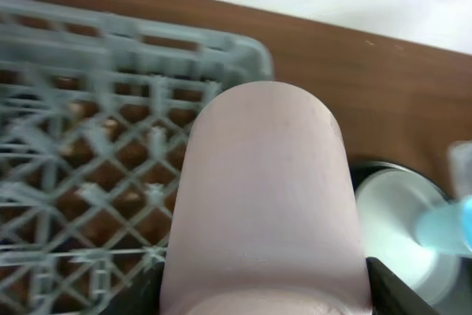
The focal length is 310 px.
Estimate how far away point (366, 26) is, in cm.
52.0
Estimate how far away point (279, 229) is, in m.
0.073
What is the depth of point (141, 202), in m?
0.340
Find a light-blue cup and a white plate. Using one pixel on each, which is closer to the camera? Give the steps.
Light-blue cup: at (459, 229), depth ≈ 37.0 cm
White plate: at (396, 193), depth ≈ 45.6 cm
Compare the depths: 37.0 < 45.6
Closer to the camera: light-blue cup
